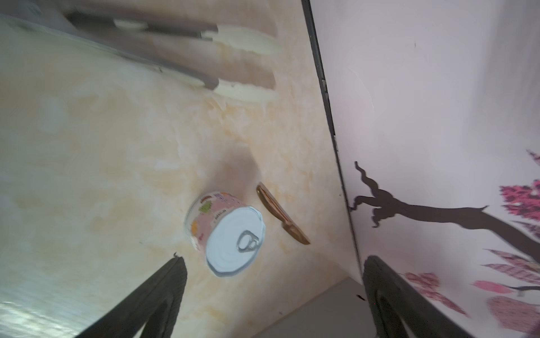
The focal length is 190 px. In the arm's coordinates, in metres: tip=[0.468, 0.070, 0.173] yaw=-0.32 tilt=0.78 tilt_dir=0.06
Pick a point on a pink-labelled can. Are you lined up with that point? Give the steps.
Pink-labelled can: at (225, 228)
Going straight down, the gripper lands at: (172, 187)
Offset right in the picture ≈ 0.032 m
Offset up in the picture ≈ -0.036 m
Picture right, in the arm's axes = (cos(yaw), sin(yaw)) = (cos(-0.32), sin(-0.32)) = (0.949, -0.315)
Picture up, in the arm's axes = (-sin(yaw), cos(yaw)) = (0.315, 0.949)
Move = offset right × picture right + offset up × picture up = 0.032 × (0.949, -0.315) + (-0.036) × (0.315, 0.949) = (0.019, -0.044) m
New position = tip + move = (0.468, 0.070) + (0.019, -0.044) = (0.487, 0.026) m
Distance to move = √(0.019² + (-0.044)²) = 0.048 m
Lined up (within 0.02 m)? 0.048 ≥ 0.02, so no
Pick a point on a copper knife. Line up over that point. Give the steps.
Copper knife: at (267, 198)
Going straight down, the gripper lands at: (172, 187)
Offset right in the picture ≈ 0.137 m
Offset up in the picture ≈ -0.050 m
Picture right, in the arm's axes = (cos(yaw), sin(yaw)) = (cos(-0.32), sin(-0.32)) = (0.949, -0.315)
Picture up, in the arm's axes = (-sin(yaw), cos(yaw)) = (0.315, 0.949)
Move = offset right × picture right + offset up × picture up = 0.137 × (0.949, -0.315) + (-0.050) × (0.315, 0.949) = (0.114, -0.091) m
New position = tip + move = (0.468, 0.070) + (0.114, -0.091) = (0.582, -0.021) m
Distance to move = √(0.114² + (-0.091)²) = 0.146 m
Lined up to begin with (within 0.02 m)? 0.146 ≥ 0.02, so no
